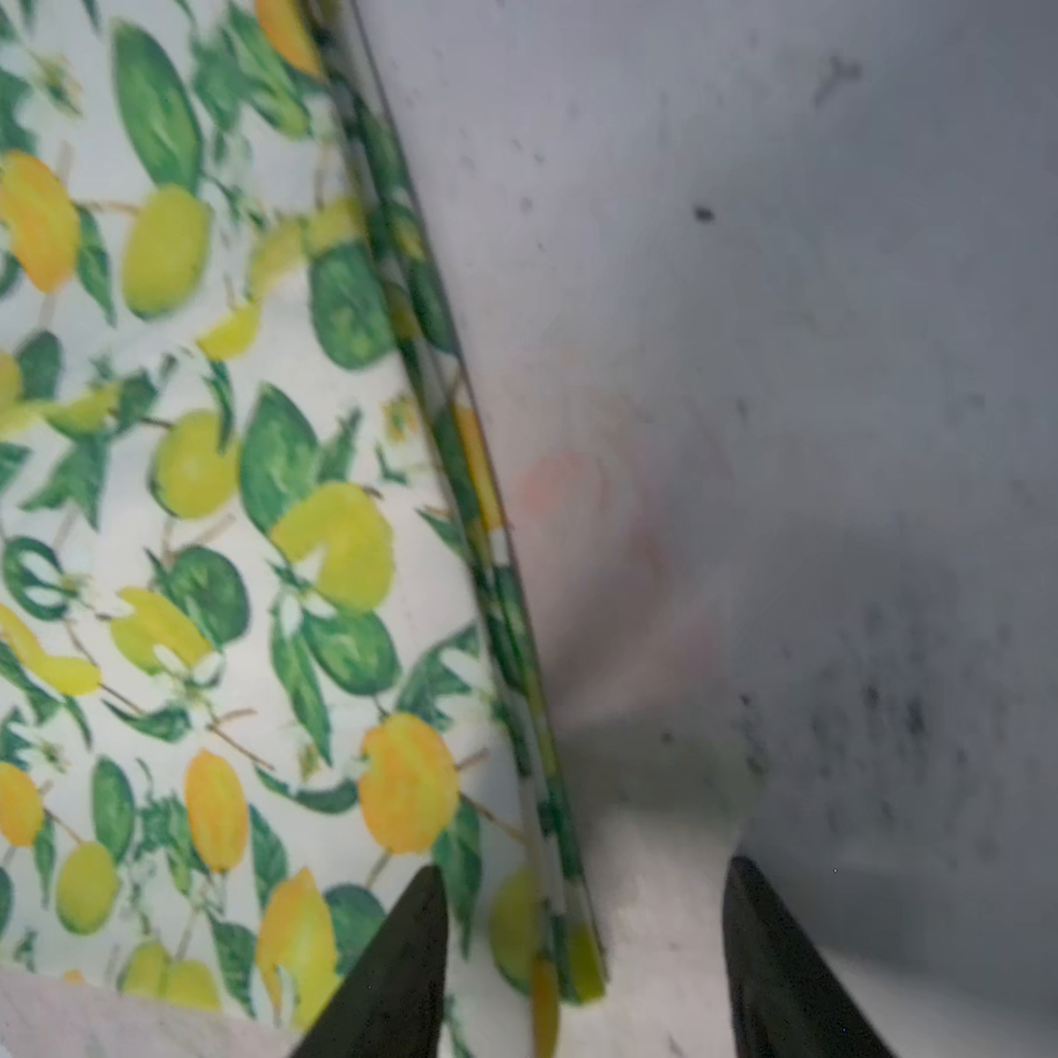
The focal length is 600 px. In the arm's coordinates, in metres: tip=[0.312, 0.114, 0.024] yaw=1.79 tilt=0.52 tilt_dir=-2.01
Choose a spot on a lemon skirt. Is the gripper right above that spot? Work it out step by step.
Lemon skirt: pixel (130, 666)
Spot straight below the gripper: (597, 845)
Gap right in the image ≈ -0.110 m
Gap up in the image ≈ 0.019 m
Image right, in the arm's axes = (cos(yaw), sin(yaw)) = (cos(1.79), sin(1.79)) = (-0.217, 0.976)
Image up, in the arm's axes = (-sin(yaw), cos(yaw)) = (-0.976, -0.217)
Move = gap right * image right + gap up * image up = -0.110 * (-0.217, 0.976) + 0.019 * (-0.976, -0.217) = (0.005, -0.111) m
Goal = tip + move = (0.312, 0.114) + (0.005, -0.111) = (0.317, 0.003) m
Length of the move = sqrt(0.005^2 + (-0.111)^2) = 0.111 m
Lined up (within 0.02 m)? 0.111 >= 0.02, so no
